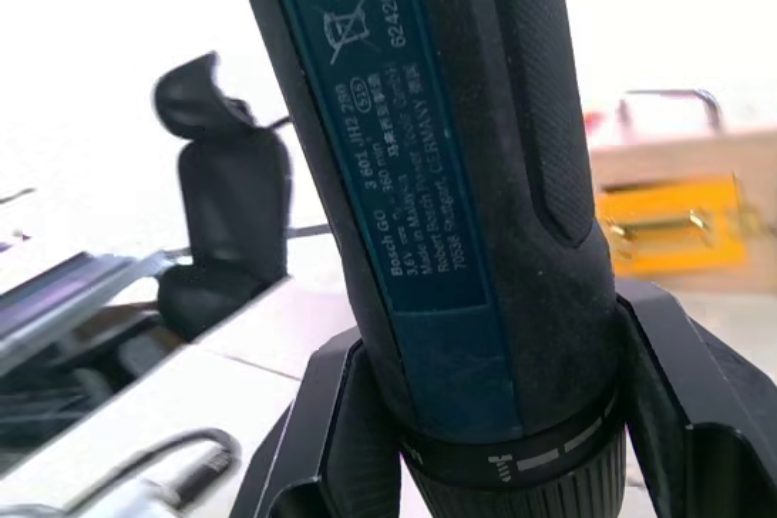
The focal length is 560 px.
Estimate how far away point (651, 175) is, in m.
0.43
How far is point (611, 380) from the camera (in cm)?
7.5
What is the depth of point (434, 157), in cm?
5.9
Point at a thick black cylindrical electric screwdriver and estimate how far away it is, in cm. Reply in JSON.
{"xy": [421, 53], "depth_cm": 5.6}
